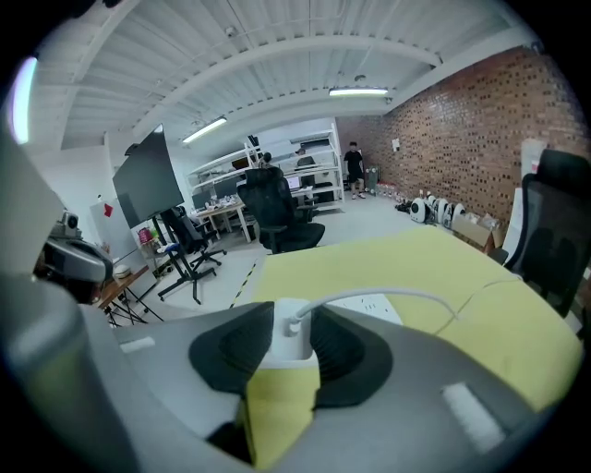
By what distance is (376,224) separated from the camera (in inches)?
89.26

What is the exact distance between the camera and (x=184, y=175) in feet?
9.785

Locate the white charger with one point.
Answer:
(292, 340)

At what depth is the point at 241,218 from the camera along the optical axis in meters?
2.378

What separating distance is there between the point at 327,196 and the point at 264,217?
9.471 feet

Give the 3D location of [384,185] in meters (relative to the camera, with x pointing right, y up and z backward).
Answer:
(2.583, 1.450, -3.487)

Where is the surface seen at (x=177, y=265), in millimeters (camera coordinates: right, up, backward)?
(-1507, -387, -1469)

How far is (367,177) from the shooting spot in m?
4.302

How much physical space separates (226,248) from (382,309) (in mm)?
2750

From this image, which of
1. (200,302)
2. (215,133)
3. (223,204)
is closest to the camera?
(200,302)

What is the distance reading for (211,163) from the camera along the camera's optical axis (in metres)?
2.850

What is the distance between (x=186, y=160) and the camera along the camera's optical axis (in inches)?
119.49

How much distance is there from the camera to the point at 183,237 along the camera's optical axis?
1606 mm

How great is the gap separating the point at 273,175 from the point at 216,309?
151.1 centimetres

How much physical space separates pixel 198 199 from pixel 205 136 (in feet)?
5.788

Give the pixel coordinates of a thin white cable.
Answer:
(396, 291)

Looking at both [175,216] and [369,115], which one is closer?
[175,216]

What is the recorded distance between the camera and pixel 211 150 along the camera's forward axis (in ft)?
11.305

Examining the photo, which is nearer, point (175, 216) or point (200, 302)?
point (200, 302)
